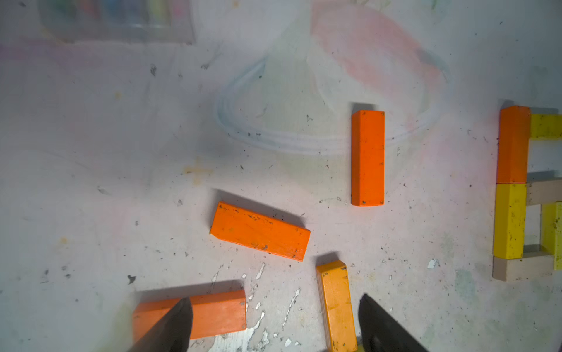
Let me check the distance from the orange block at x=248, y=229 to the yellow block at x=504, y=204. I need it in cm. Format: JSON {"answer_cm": 31.9}
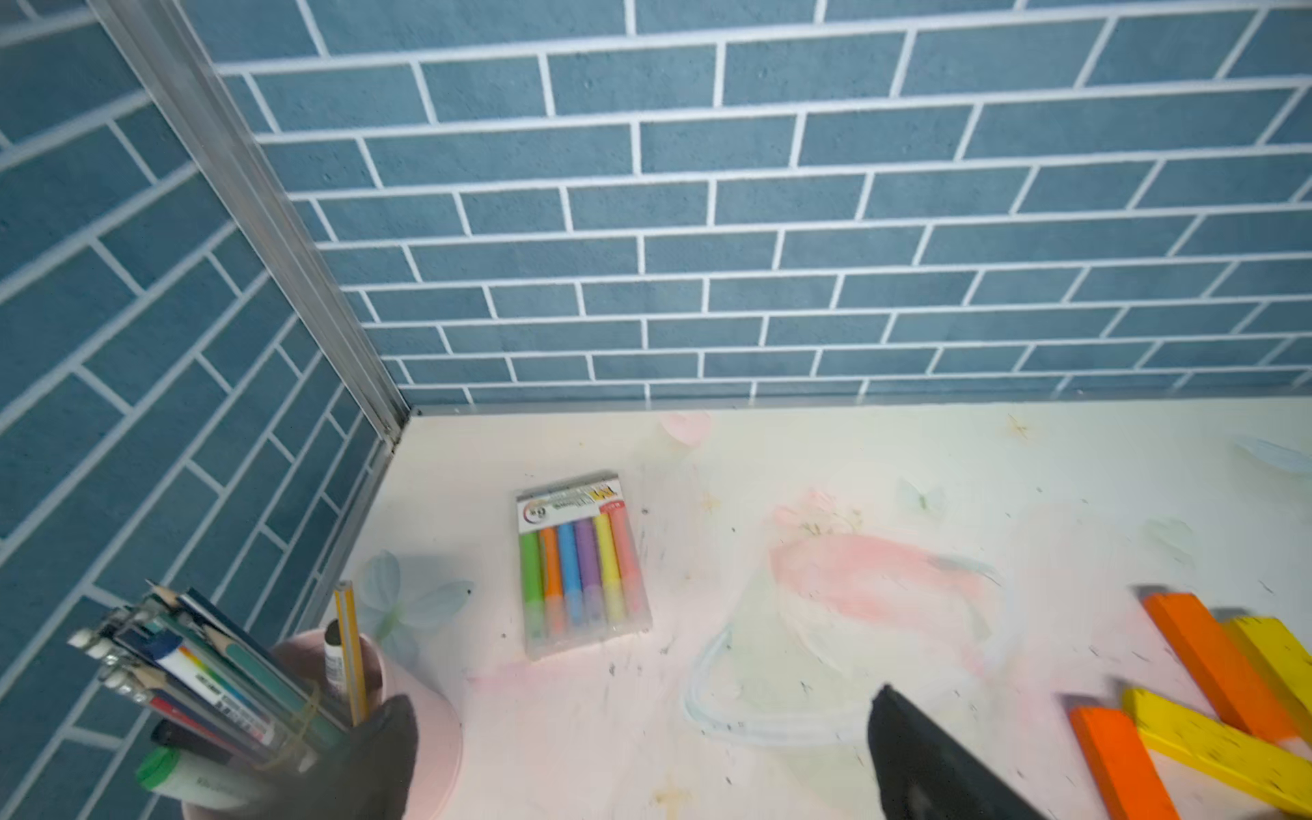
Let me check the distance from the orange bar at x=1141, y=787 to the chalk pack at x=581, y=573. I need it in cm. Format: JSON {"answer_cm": 38.3}
